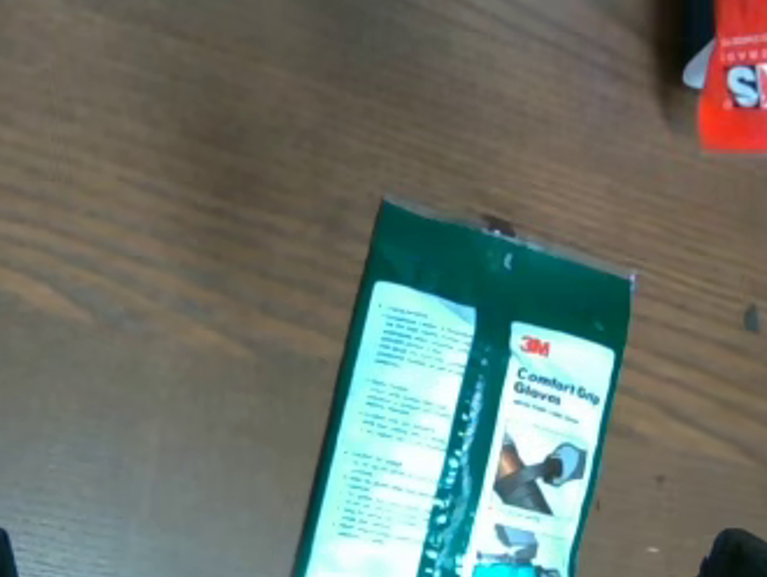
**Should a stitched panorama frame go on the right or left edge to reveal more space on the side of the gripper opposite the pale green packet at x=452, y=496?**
left

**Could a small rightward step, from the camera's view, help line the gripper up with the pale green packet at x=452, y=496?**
yes

